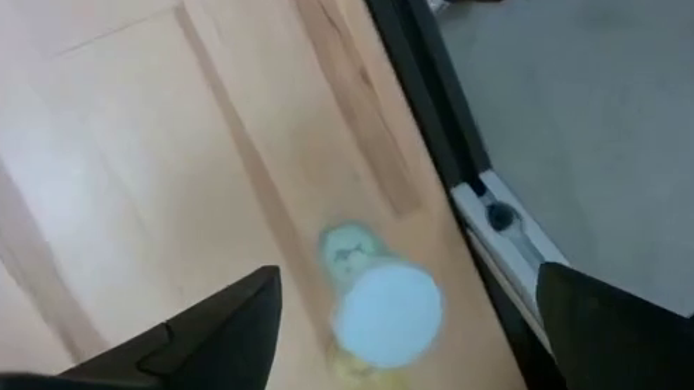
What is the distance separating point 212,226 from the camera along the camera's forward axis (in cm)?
15.7

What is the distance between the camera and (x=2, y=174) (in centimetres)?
14.4

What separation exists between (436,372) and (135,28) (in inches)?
6.44

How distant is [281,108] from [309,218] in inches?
1.54

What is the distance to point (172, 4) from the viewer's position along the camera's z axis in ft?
0.480

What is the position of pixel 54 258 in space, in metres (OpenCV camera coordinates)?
(-0.094, 0.021, 0.149)

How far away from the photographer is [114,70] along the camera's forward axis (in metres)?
0.146

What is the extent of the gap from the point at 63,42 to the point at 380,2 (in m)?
0.100

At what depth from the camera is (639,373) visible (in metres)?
0.070

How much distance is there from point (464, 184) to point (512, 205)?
1.9 centimetres

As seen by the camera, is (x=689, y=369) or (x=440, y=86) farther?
(x=440, y=86)

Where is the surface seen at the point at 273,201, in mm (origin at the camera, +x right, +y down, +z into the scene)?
(-25, 2, 160)

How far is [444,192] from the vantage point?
17.1 cm

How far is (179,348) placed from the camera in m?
0.066

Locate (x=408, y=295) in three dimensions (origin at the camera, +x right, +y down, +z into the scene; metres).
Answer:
(0.014, 0.023, 0.105)

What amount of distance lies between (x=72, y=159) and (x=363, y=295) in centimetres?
10.6

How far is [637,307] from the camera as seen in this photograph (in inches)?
2.99

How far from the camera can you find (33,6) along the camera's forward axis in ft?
0.459

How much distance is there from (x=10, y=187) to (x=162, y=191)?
0.044 m

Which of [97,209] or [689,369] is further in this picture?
[97,209]
